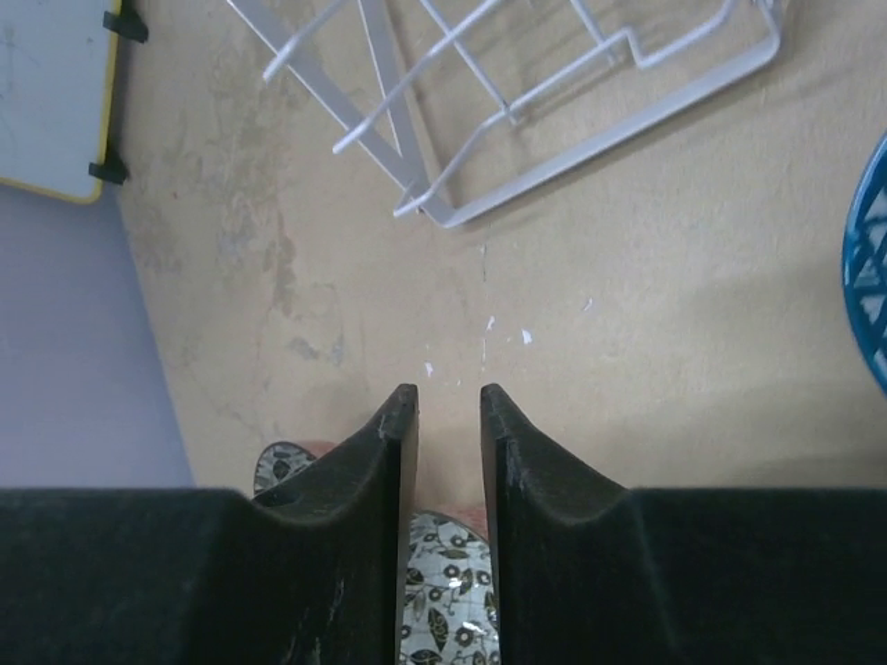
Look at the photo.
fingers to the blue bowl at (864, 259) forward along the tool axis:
0.011 m
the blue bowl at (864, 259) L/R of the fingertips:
right
